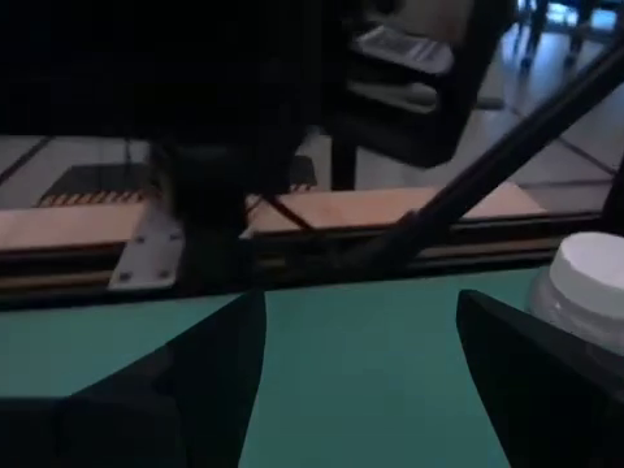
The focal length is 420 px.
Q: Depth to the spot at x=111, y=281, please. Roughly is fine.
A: Roughly 35 cm
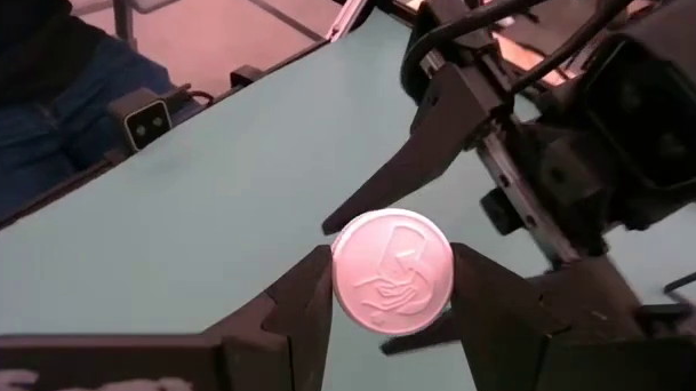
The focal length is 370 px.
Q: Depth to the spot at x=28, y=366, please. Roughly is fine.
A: Roughly 4 cm
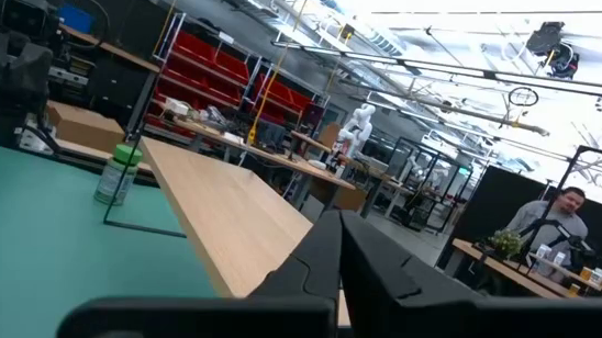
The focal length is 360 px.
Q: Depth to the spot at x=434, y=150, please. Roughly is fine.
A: Roughly 432 cm
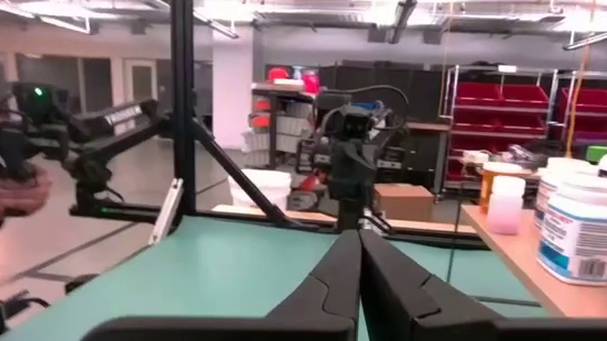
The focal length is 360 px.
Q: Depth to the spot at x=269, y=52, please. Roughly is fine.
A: Roughly 494 cm
